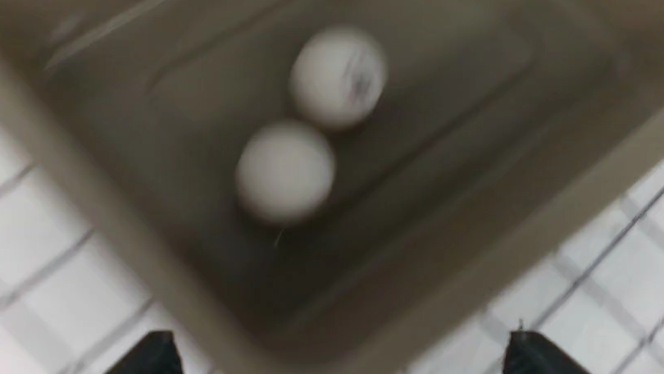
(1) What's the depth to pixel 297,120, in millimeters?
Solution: 335 mm
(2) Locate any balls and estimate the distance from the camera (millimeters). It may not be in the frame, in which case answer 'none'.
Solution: 285,172, 307 mm
